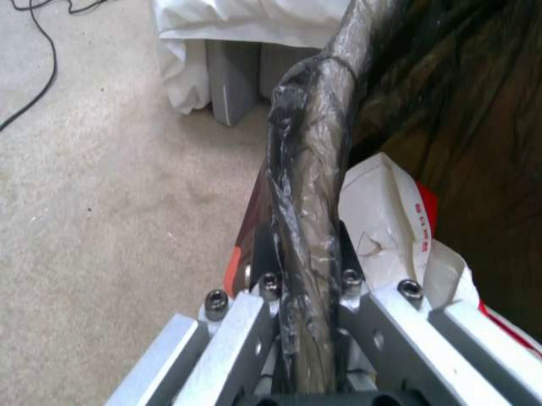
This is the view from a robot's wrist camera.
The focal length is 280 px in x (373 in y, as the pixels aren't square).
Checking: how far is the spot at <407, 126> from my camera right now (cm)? around 22.9 cm
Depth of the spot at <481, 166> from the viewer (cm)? around 22.4 cm
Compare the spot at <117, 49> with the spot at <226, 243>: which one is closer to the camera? the spot at <226, 243>
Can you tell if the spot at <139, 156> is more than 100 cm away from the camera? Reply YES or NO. NO
